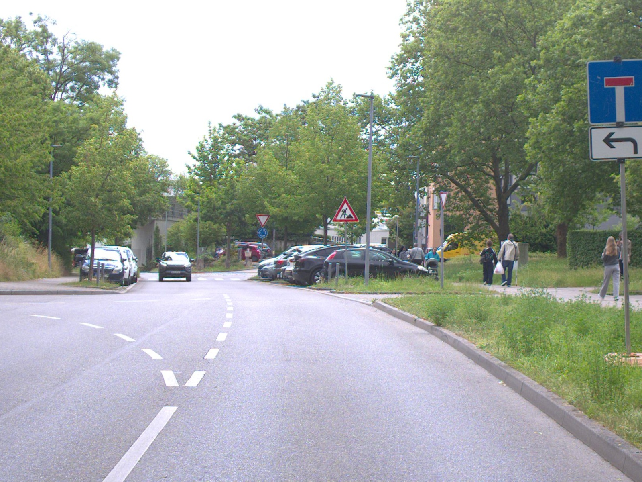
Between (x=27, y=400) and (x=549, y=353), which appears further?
(x=549, y=353)

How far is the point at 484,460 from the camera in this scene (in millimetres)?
9067

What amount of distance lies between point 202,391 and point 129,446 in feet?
11.0

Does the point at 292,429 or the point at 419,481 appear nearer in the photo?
the point at 419,481

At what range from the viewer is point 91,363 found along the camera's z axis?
50.2 feet

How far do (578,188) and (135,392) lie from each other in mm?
44026

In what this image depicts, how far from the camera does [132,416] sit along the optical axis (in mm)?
11019

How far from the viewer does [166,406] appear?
11.5 metres

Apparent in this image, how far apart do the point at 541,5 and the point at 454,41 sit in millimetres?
4759

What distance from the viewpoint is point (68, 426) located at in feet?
33.7

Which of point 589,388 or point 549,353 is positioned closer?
point 589,388

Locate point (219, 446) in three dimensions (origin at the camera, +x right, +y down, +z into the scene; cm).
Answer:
(-71, 142, 958)

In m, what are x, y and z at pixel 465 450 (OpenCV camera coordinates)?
(1.01, 1.45, 9.59)

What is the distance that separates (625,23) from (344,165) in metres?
16.8

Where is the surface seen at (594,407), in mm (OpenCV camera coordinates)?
(2092, 1259, 10494)

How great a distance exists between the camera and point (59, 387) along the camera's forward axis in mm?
12877

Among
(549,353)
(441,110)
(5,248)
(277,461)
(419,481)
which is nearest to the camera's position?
(419,481)

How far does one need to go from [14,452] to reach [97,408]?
2.32 metres

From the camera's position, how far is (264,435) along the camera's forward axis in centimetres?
1012

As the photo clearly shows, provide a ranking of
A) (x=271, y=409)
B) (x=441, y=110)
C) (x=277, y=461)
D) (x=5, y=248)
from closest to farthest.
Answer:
(x=277, y=461), (x=271, y=409), (x=5, y=248), (x=441, y=110)

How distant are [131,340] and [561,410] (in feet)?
29.4

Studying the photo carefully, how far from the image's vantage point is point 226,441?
976cm

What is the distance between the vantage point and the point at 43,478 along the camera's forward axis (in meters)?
8.27
